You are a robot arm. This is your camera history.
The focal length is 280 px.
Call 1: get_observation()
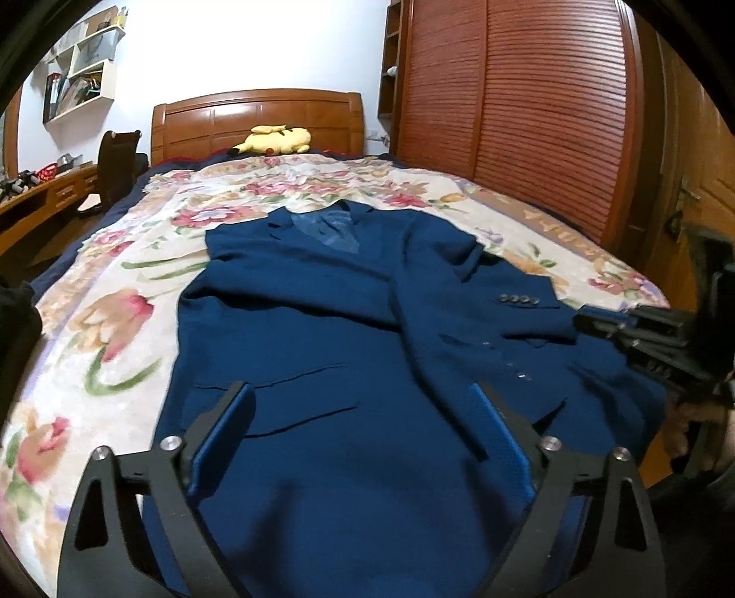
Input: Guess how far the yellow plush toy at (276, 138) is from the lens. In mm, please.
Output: approximately 1243 mm
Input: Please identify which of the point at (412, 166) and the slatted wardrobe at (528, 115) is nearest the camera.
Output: the slatted wardrobe at (528, 115)
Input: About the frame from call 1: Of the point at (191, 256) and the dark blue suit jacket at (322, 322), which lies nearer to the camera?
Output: the dark blue suit jacket at (322, 322)
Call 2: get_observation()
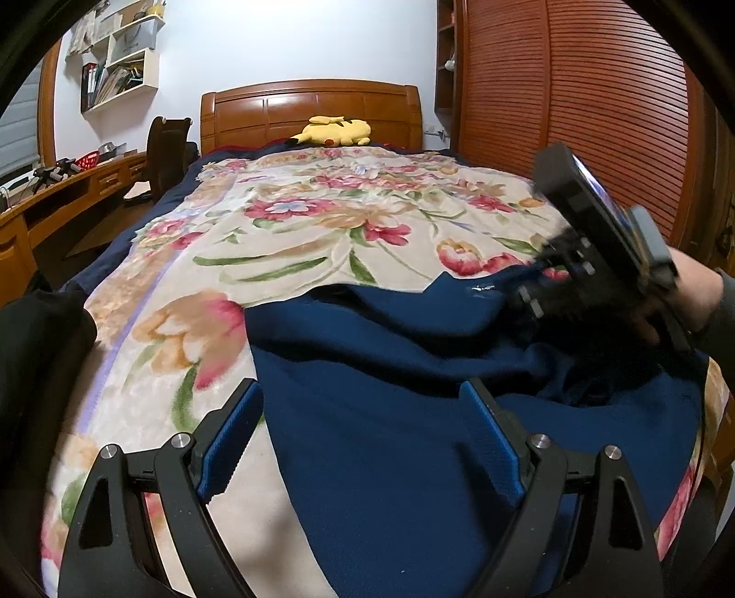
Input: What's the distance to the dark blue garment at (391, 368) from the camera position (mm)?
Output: approximately 176 mm
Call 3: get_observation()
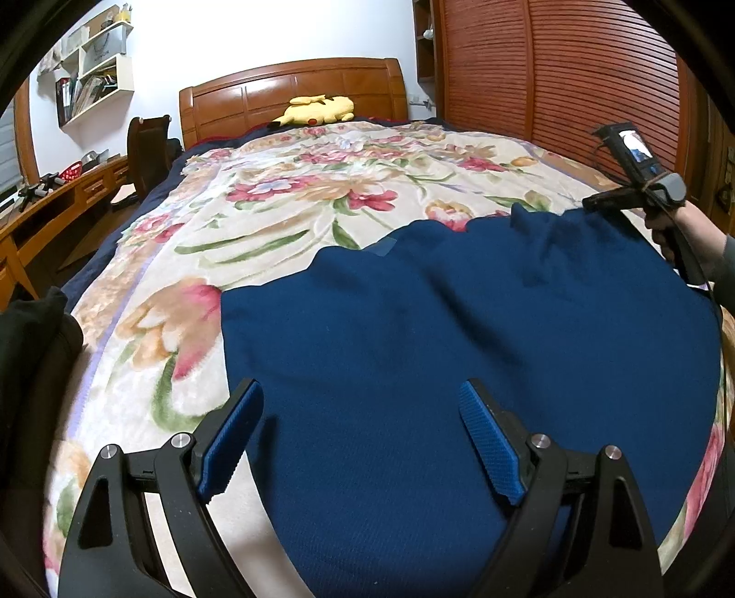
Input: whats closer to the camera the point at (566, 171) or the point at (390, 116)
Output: the point at (566, 171)
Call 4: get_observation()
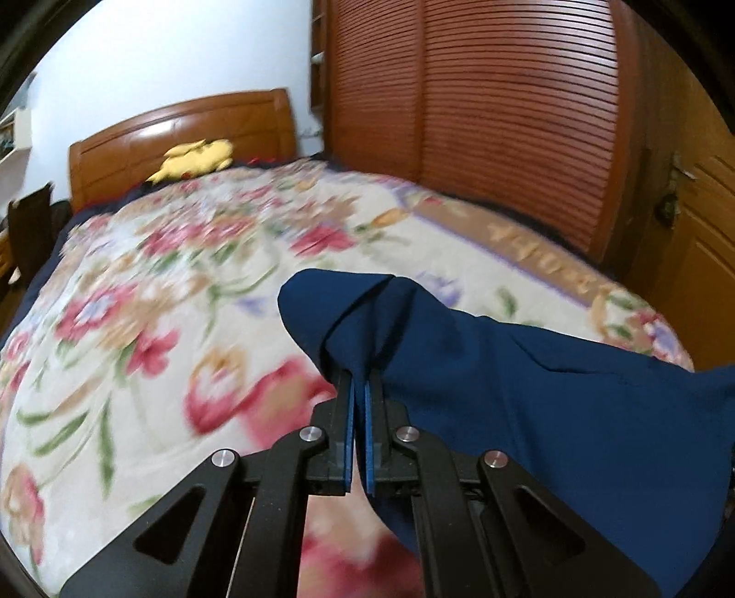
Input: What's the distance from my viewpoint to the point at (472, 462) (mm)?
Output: approximately 69 mm
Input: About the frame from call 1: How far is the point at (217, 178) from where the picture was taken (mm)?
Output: approximately 930 mm
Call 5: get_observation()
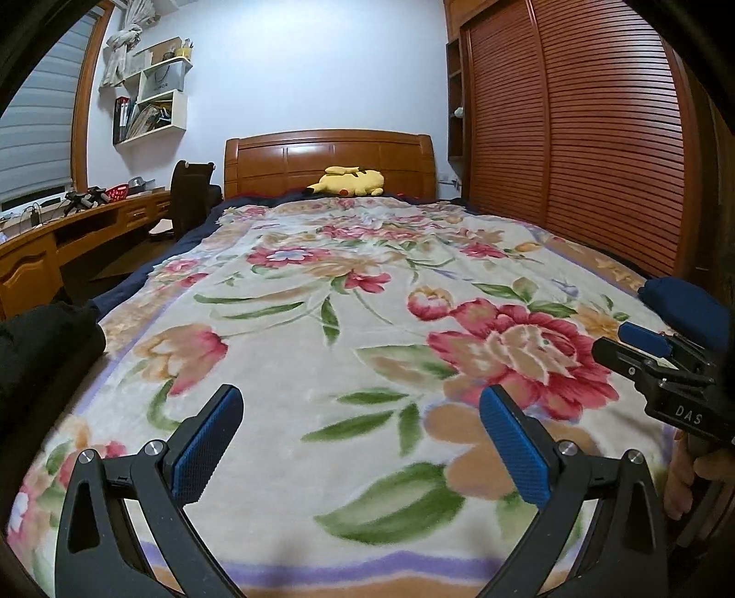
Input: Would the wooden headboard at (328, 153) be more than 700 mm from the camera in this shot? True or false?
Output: true
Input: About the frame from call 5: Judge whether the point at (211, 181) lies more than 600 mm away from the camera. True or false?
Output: true
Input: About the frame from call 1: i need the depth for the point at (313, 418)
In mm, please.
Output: approximately 161 mm
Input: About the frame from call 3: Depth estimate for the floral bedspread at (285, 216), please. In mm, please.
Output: approximately 363 mm
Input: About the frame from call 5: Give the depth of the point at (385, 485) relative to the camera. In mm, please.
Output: approximately 151 mm
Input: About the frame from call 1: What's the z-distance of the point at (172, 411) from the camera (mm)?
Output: approximately 143 mm
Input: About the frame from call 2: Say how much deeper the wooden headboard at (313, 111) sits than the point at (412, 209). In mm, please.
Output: approximately 766 mm
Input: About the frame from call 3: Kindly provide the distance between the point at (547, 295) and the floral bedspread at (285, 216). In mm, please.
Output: approximately 325 mm
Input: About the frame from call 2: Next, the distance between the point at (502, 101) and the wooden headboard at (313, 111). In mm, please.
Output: approximately 1006 mm
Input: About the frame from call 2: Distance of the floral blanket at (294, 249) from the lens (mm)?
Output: approximately 369 mm
